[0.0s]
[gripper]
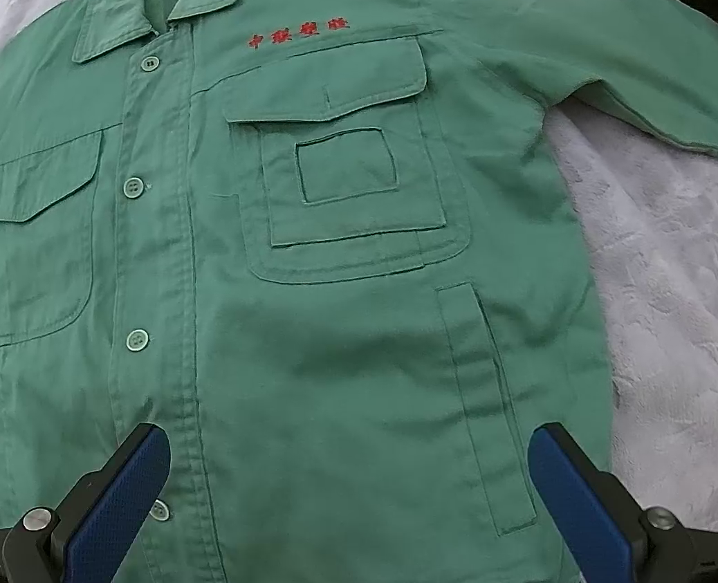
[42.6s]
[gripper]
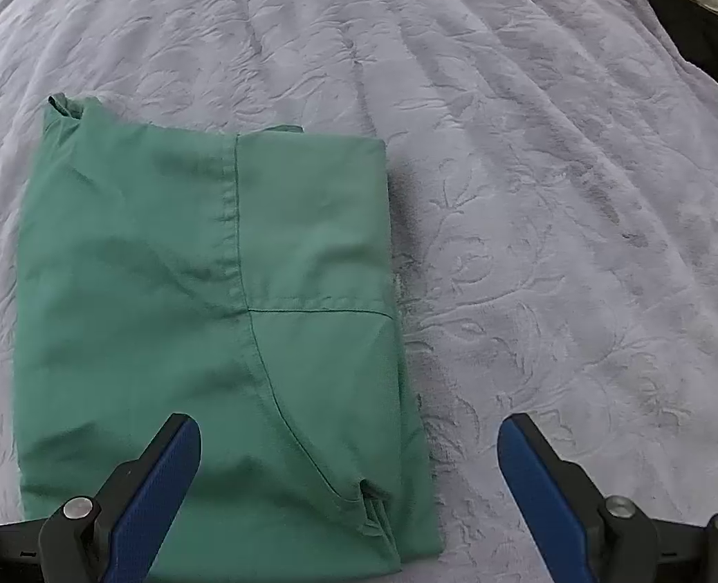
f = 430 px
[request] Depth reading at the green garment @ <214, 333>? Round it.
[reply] About 22 centimeters
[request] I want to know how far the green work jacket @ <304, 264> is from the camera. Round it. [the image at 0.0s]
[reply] About 23 centimeters
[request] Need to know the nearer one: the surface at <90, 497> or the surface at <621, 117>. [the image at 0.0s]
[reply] The surface at <90, 497>
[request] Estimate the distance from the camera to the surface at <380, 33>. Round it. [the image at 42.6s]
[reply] About 30 centimeters
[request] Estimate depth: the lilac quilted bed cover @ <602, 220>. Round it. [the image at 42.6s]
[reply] About 26 centimeters
